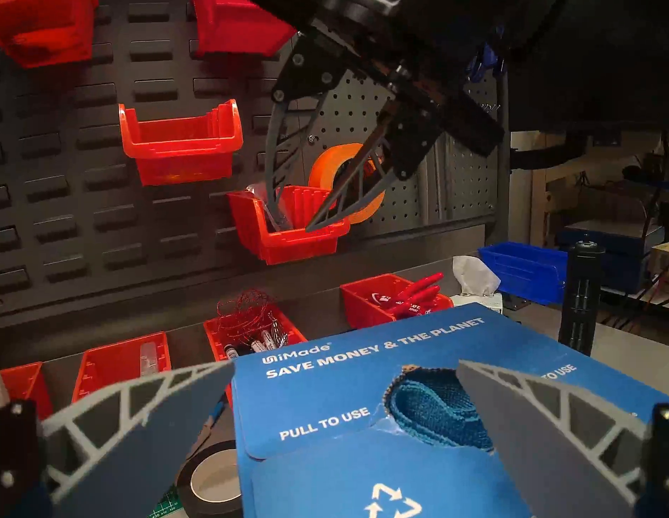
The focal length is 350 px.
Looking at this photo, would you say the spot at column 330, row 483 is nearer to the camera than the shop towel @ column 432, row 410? yes
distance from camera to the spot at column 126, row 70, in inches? 15.4 inches
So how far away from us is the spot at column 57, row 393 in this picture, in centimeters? 38.4 centimeters
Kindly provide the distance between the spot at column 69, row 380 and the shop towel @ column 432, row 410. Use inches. 17.8 inches
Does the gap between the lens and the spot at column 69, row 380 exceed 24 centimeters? yes
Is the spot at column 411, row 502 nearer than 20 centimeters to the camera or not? yes
